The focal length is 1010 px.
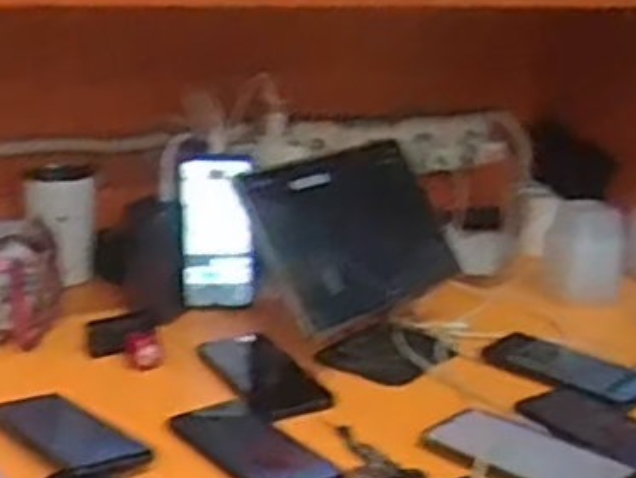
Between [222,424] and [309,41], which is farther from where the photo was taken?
[309,41]

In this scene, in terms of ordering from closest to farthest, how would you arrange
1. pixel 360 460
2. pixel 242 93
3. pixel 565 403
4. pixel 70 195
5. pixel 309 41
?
pixel 360 460
pixel 565 403
pixel 70 195
pixel 242 93
pixel 309 41

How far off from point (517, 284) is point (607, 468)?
0.352m

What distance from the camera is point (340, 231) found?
1217mm

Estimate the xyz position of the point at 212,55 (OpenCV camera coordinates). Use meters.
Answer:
(-0.133, -0.230, 1.286)

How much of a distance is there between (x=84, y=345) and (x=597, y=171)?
2.561 ft

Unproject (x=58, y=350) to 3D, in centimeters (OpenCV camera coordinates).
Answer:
(-25.9, 11.2, 101.2)

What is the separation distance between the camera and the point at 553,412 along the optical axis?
0.916 m

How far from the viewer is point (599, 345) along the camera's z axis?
3.691ft

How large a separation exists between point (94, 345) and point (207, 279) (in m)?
0.174

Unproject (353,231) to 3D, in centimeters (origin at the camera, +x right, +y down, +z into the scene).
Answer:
(4.3, -0.9, 120.6)

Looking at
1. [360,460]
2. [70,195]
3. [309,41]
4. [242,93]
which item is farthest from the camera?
[309,41]

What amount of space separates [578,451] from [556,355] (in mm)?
192

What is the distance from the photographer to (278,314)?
3.505 ft

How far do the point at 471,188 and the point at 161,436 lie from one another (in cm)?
71.9

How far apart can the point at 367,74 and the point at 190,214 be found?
393 millimetres

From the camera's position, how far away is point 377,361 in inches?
40.09

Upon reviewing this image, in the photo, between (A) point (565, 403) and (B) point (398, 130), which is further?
(B) point (398, 130)

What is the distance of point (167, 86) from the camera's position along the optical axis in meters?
1.331

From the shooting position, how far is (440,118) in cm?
140.4

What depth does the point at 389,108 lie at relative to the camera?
1434mm

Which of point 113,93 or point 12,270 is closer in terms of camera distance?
point 12,270

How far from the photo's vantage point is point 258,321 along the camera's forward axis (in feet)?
3.563
